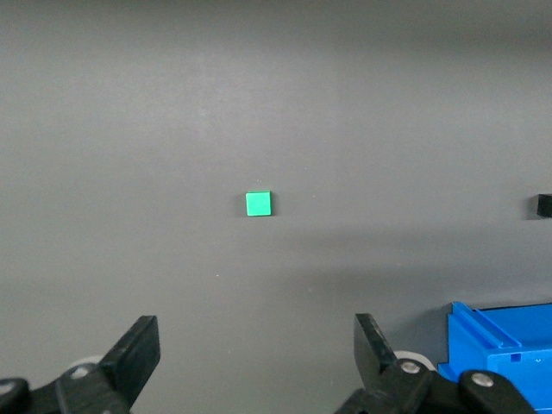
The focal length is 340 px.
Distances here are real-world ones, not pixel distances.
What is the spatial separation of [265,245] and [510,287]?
0.424 m

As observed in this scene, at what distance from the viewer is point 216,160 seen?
1.764 ft

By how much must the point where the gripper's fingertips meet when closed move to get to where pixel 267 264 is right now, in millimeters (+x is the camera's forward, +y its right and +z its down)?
(403, -8, 29)

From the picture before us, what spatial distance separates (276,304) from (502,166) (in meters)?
0.433

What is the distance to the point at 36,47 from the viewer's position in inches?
20.06

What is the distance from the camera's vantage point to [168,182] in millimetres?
544

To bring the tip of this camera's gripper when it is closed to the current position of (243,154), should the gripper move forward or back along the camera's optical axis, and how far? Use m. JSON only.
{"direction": "forward", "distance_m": 0.371}

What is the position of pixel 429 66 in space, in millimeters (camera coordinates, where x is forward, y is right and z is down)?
(506, 230, -220)

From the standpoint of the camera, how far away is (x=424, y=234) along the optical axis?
55.2cm

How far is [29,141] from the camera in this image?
536 millimetres

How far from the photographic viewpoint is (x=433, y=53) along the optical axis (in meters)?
0.503

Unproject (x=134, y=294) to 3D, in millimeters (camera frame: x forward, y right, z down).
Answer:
(580, -251, 146)

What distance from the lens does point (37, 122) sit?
1.740 feet

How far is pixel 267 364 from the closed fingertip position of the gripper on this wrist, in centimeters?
48.5

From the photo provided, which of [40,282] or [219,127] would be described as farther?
[40,282]

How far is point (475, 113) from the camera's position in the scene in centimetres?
51.7

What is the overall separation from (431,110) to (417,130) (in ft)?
0.121

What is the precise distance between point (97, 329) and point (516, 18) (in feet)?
2.767

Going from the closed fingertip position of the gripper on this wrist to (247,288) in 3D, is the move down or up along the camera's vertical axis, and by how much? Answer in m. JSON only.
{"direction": "down", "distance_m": 0.071}

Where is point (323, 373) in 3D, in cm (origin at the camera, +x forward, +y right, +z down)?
(60.1, 8.0, 29.5)

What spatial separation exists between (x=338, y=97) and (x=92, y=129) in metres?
0.393

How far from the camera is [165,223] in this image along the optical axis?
55.7 centimetres

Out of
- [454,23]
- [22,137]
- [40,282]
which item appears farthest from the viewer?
[40,282]

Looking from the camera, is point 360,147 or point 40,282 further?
point 40,282

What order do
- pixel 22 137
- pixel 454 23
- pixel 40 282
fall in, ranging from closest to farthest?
1. pixel 454 23
2. pixel 22 137
3. pixel 40 282

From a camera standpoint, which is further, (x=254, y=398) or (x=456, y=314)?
(x=254, y=398)

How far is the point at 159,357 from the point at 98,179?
47.6cm
